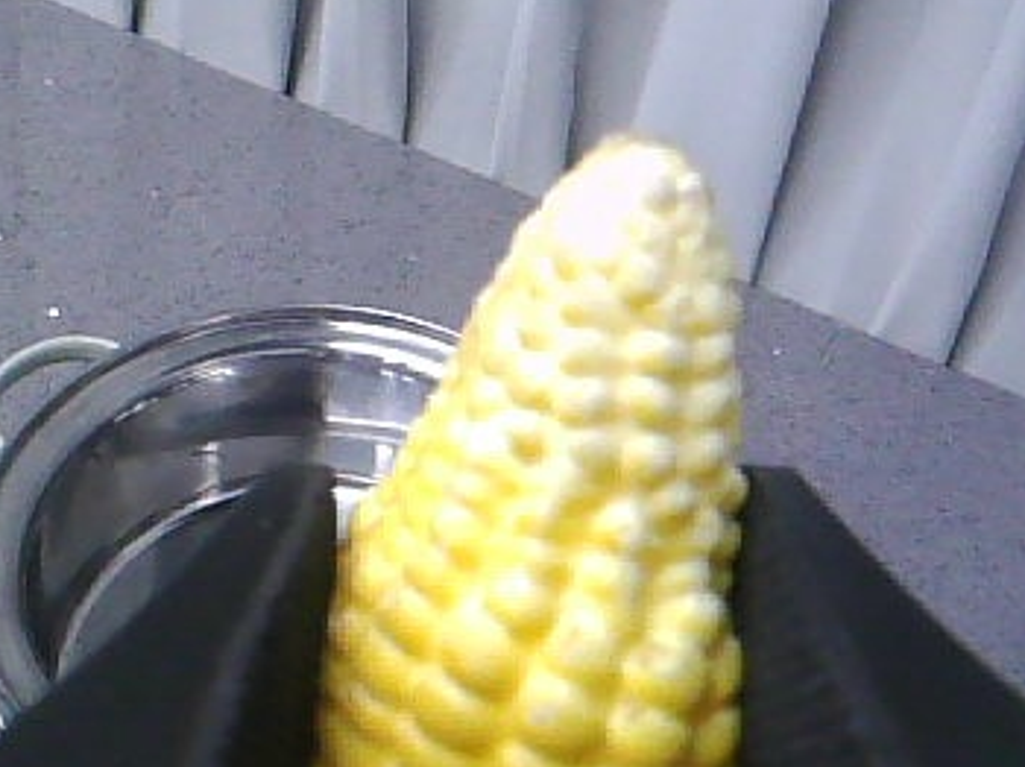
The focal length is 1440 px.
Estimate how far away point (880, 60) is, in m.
0.792
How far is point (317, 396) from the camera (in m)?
0.626
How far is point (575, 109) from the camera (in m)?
0.896
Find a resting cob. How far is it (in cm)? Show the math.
Pixel: (531, 651)
Edge pixels: (349, 547), (733, 552)
Apparent size = √((733 − 349)² + (552 − 547)²) = 384 px
Actual size ≈ 2.9 cm
Depth = focal length × actual size / apparent size = 1440 × 2.9 / 384 = 10.9 cm
